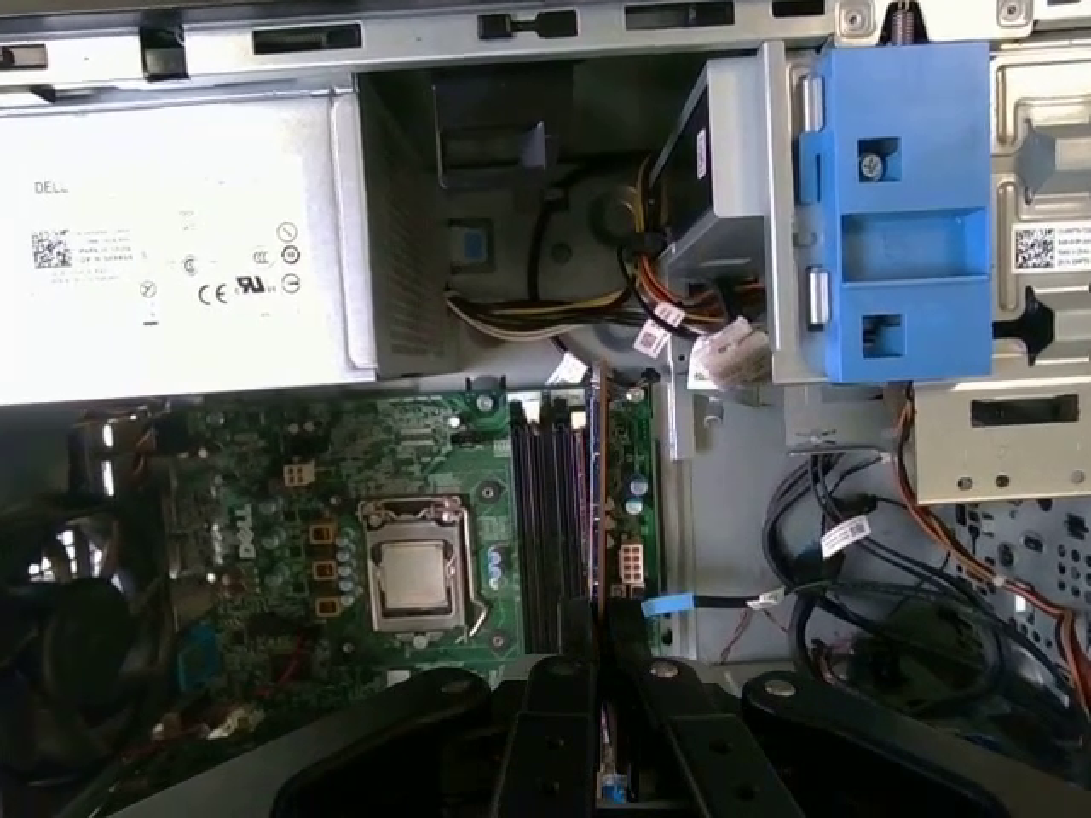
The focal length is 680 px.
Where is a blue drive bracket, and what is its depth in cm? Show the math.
Location: (895, 166)
Opposite edges: (894, 46), (894, 379)
Size in the image = 379 − 46 = 333 px
True size ≈ 8.1 cm
Depth = focal length × true size ÷ size in the image = 680 × 8.1 ÷ 333 = 16.5 cm
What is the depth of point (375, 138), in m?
0.190
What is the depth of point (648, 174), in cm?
28.9
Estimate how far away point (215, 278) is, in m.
0.180
